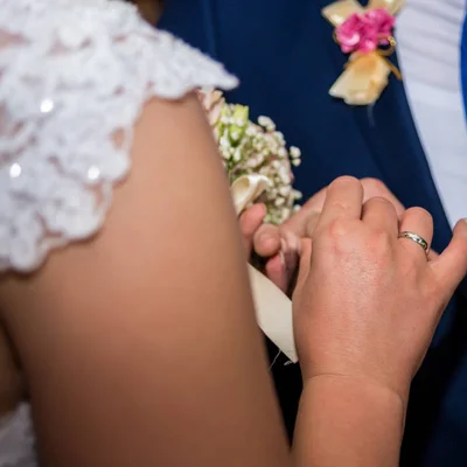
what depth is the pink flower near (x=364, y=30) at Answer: 63.9 centimeters
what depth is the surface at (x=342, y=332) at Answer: 47.0 centimeters
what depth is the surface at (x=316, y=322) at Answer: 47.5 centimeters
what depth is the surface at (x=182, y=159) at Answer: 35.6 centimeters
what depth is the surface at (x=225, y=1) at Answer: 67.1 centimeters
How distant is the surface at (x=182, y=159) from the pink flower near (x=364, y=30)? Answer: 31.4 centimeters
